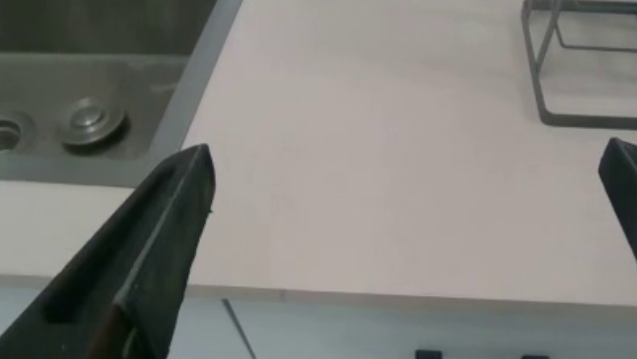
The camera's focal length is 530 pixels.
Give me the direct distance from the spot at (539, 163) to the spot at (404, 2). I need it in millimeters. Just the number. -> 196
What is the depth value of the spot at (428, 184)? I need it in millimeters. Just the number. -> 310
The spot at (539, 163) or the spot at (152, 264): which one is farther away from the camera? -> spot at (539, 163)
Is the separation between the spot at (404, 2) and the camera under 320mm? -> No
